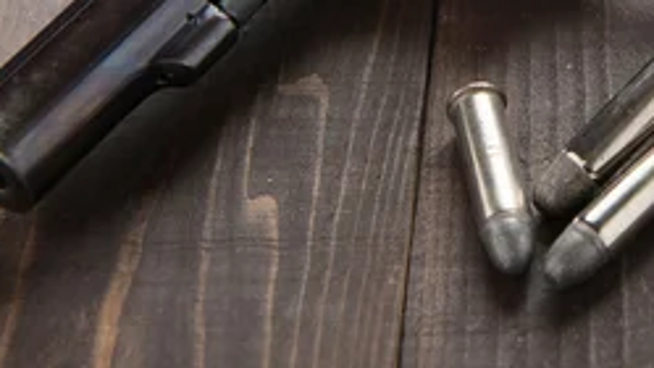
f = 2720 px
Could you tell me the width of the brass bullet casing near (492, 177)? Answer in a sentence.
The width across the brass bullet casing near (492, 177) works out to 0.3 inches.
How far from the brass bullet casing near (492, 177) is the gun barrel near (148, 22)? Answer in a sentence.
The 3D distance between the gun barrel near (148, 22) and the brass bullet casing near (492, 177) comes to 2.4 inches.
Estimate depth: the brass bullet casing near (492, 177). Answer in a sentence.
From the lens, the brass bullet casing near (492, 177) is about 17.5 inches away.
